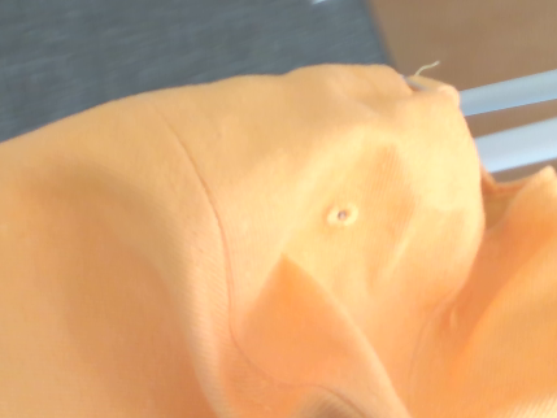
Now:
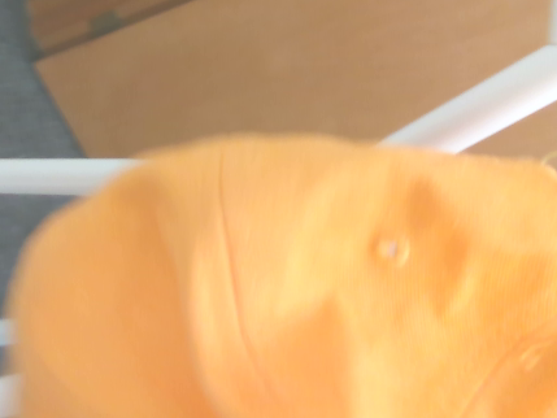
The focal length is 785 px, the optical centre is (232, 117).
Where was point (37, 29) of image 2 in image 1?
out of view
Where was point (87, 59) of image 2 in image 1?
out of view
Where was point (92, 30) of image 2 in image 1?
out of view
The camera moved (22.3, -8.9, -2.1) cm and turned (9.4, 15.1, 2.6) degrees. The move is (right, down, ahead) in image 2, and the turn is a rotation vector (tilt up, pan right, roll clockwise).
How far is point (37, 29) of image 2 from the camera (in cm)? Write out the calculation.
Match in image 1: out of view, so can't triangulate
Depth ≈ 219.2 cm
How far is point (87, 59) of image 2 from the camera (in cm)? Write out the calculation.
Match in image 1: out of view, so can't triangulate
Depth ≈ 210.4 cm
